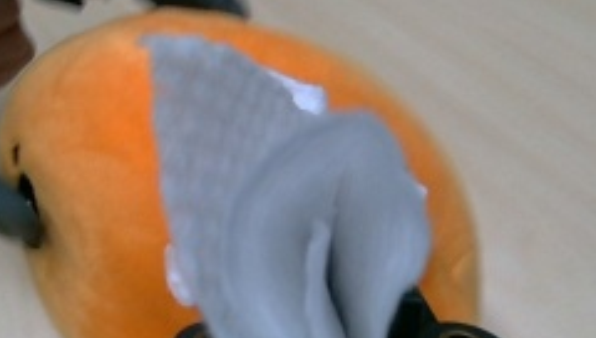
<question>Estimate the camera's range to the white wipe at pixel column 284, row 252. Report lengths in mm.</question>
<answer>Maybe 76 mm.</answer>
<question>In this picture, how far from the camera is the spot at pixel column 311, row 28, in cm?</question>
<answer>About 33.4 cm.</answer>
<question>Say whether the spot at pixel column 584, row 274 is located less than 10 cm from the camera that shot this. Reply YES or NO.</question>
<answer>NO</answer>
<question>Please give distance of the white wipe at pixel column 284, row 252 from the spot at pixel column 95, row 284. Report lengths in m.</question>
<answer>roughly 0.041 m</answer>
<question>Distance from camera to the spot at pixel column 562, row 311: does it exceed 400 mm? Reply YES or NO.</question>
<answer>NO</answer>
